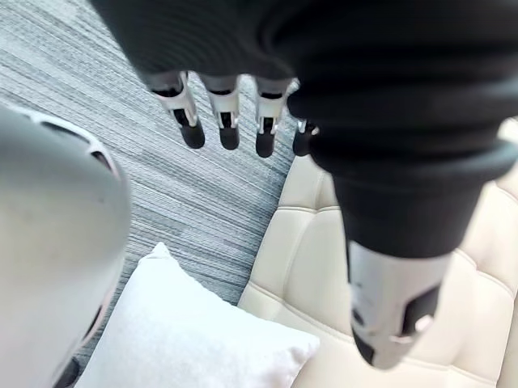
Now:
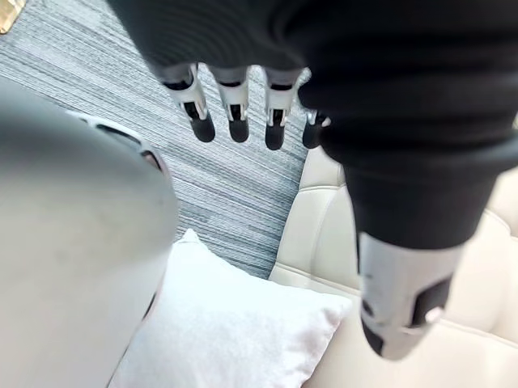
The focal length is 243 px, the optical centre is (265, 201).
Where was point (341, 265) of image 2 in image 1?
[312, 296]
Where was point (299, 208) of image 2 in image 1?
[276, 227]
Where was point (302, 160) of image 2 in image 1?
[283, 175]
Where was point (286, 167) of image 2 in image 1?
[267, 182]
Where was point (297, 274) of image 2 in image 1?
[269, 298]
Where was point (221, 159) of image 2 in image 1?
[199, 170]
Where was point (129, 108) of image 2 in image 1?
[102, 111]
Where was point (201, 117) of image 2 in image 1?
moved
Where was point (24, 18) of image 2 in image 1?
out of view
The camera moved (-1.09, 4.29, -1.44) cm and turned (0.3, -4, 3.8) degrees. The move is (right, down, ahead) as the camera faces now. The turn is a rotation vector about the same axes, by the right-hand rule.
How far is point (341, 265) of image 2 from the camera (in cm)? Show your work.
Match in image 1: (312, 296)
Lens distortion: small
Without the rotation = (312, 296) rotated by (-0.3, 4, -3.8) degrees = (336, 295)
Shift in y = 295 - 265 = 30 px
Pixels from centre = 295 - 201 = 94 px
Depth = (focal length * move down - pixels from centre * move ahead) / shift = (243 * 4.29 - 94 * (-1.44)) / 30 = (1042.47 - (-135.36)) / 30 = 1177.83 / 30 = 39.3 cm
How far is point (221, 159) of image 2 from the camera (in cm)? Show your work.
Match in image 1: (199, 170)
Lens distortion: small
Without the rotation = (199, 170) rotated by (-0.3, 4, -3.8) degrees = (215, 176)
Shift in y = 176 - 159 = 17 px
Pixels from centre = 176 - 201 = -25 px
Depth = (focal length * move down - pixels from centre * move ahead) / shift = (243 * 4.29 - (-25) * (-1.44)) / 17 = (1042.47 - 36) / 17 = 1006.47 / 17 = 59.2 cm
